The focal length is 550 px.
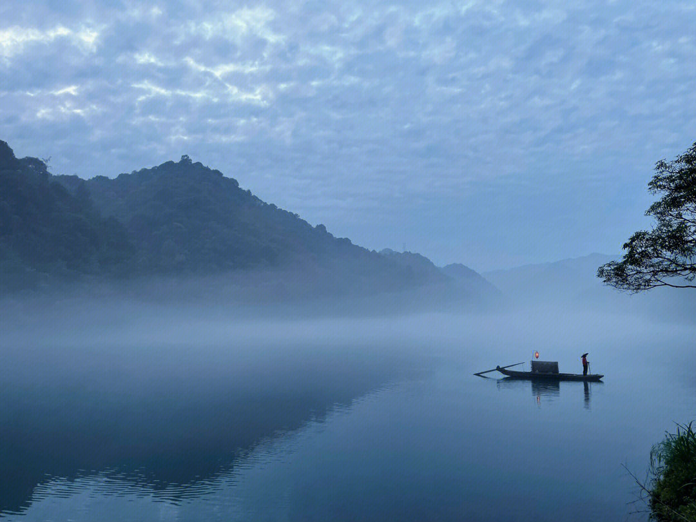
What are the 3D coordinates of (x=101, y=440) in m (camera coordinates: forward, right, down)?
(37.00, -16.64, 12.12)

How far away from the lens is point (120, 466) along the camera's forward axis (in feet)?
100

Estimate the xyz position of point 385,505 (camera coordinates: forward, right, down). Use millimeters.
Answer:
(24203, 1665, 10802)

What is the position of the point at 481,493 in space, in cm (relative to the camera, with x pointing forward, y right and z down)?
(2559, 625, 1088)

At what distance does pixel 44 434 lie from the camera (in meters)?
39.2

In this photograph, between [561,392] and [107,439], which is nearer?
[107,439]

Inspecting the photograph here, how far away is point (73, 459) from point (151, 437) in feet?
19.7

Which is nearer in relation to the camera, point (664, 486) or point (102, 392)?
point (664, 486)

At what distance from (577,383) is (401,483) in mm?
40103

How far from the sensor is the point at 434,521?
880 inches

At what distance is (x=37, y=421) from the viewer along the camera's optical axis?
142 feet

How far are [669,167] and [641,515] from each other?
14.5 meters

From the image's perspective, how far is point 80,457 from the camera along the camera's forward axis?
3278 centimetres

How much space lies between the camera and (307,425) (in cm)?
4125

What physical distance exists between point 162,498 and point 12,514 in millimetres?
6039

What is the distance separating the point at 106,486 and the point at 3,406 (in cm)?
2978

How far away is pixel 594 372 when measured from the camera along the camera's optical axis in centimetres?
7431

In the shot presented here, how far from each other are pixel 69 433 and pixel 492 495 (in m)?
30.2

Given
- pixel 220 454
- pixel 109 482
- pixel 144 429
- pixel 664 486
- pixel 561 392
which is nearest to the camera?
pixel 664 486

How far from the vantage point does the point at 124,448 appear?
3481cm

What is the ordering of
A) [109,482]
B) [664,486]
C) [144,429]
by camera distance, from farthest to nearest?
1. [144,429]
2. [109,482]
3. [664,486]

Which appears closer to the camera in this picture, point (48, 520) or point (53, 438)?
point (48, 520)

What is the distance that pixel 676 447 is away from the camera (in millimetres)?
19469
